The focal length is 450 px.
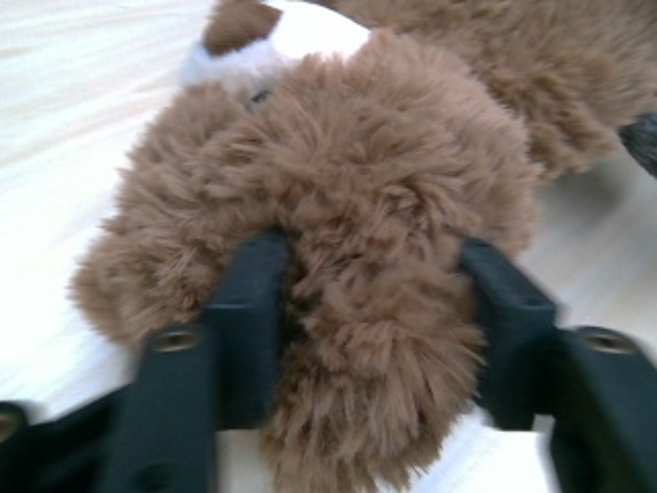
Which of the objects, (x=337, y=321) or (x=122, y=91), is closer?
(x=337, y=321)

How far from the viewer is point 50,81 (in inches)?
9.28

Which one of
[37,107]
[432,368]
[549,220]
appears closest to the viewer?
[432,368]

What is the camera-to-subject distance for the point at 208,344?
0.068 metres

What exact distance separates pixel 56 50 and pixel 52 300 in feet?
0.512

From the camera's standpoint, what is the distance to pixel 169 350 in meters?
0.067

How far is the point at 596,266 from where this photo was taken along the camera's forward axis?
9.51 inches

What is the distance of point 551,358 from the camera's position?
2.93 inches

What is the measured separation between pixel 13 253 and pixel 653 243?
1.085ft

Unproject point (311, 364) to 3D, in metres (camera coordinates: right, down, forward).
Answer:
(-0.003, 0.023, 0.088)

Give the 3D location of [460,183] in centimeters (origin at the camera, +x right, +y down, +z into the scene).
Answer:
(2.9, -1.4, 9.7)

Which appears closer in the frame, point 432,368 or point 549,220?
point 432,368

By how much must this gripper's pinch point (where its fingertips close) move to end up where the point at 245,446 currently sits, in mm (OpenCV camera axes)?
(-39, 66, 50)

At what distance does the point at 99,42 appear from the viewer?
0.848ft

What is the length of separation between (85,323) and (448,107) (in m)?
0.157

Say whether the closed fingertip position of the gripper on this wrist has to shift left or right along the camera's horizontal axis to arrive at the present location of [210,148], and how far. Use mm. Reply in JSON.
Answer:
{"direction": "left", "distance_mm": 35}

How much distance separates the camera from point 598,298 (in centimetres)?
23.0

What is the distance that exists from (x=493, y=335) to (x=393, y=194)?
34 mm

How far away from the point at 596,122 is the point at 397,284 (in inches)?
4.33

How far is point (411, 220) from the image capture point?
0.306ft

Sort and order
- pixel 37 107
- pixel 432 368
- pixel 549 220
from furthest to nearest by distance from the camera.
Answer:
pixel 549 220, pixel 37 107, pixel 432 368

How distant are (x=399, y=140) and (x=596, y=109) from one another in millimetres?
96

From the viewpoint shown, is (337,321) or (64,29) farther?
(64,29)

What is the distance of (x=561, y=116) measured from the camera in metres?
0.145

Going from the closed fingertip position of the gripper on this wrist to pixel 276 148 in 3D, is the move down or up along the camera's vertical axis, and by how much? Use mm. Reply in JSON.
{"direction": "up", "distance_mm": 29}

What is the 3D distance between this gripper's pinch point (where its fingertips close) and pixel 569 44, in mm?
107

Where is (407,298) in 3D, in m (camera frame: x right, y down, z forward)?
(0.015, 0.010, 0.088)
